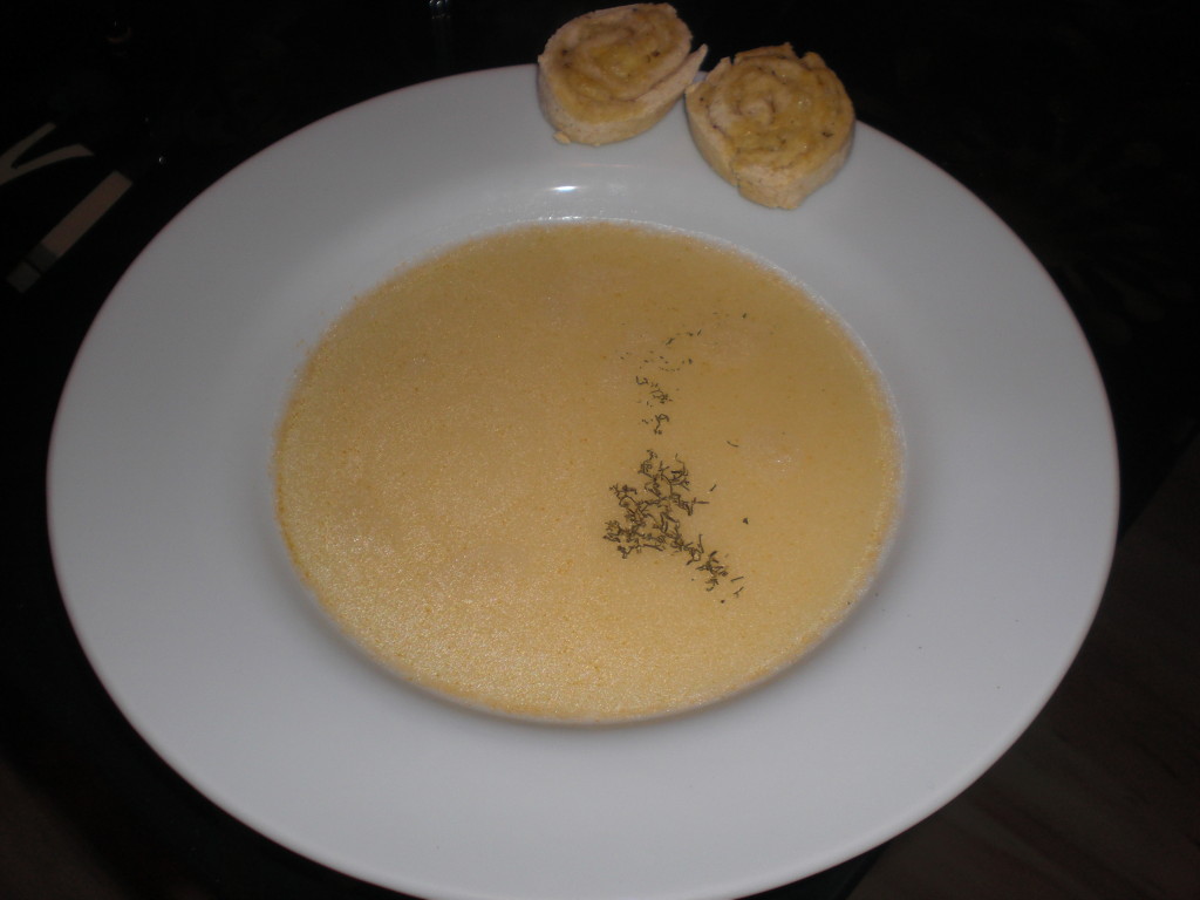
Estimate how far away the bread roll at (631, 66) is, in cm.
41.0
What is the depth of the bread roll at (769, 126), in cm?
39.7
